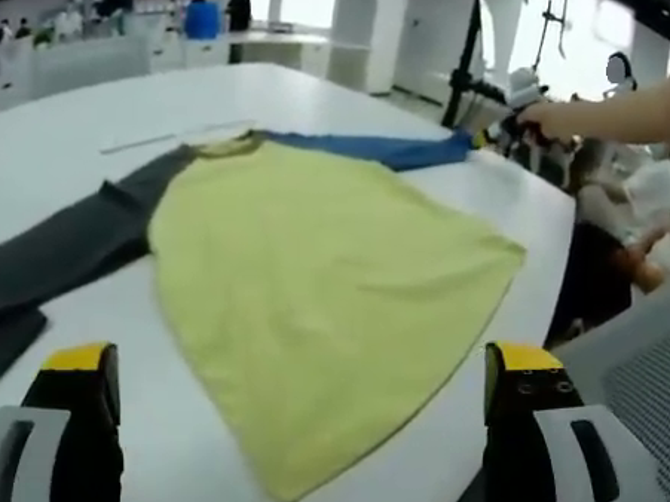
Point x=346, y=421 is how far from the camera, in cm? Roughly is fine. 18 centimeters or so.
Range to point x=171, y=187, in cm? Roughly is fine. Its depth is about 32 centimeters.
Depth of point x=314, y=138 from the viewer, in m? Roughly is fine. Estimated at 0.50 meters.
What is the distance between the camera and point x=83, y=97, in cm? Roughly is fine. I'd say 57 centimeters.
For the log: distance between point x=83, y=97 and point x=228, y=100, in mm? Straight line: 439 millimeters.
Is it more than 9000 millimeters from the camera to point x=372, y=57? No.
